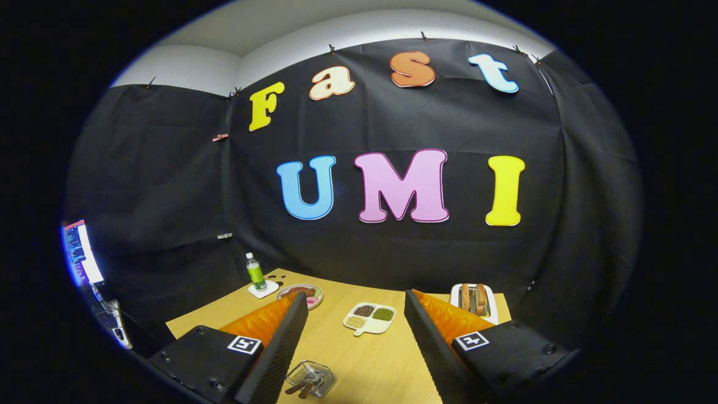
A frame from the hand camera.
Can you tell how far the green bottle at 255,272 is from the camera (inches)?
Around 30.1 in.
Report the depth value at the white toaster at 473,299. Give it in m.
Close to 0.386 m.
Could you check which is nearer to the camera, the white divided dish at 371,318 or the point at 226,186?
It looks like the white divided dish at 371,318 is nearer.
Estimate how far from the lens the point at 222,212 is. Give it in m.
Close to 1.075 m.
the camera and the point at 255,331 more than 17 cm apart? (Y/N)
N
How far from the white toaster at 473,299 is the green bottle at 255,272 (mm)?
That's roughly 858 mm.
